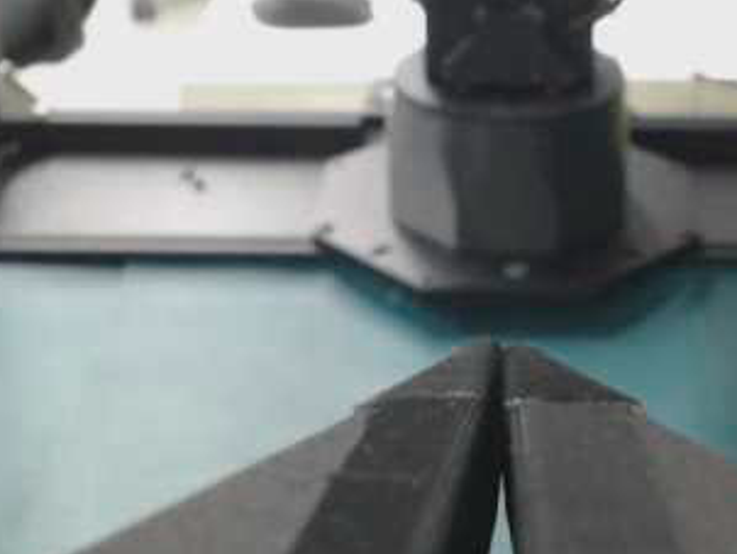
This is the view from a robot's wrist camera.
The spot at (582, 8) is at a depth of 67 centimetres.
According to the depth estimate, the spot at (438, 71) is 71 centimetres from the camera.
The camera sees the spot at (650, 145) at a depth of 85 centimetres.
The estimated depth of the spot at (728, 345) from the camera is 69 centimetres.
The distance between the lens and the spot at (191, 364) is 70 centimetres.
